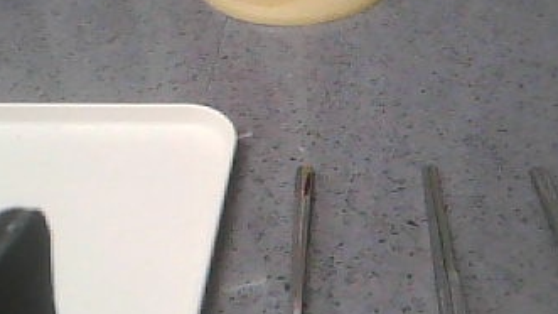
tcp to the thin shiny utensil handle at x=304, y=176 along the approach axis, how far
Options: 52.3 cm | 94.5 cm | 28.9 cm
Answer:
28.9 cm
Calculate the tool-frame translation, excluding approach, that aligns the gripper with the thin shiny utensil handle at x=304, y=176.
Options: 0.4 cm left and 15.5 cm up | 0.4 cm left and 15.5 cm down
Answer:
0.4 cm left and 15.5 cm down
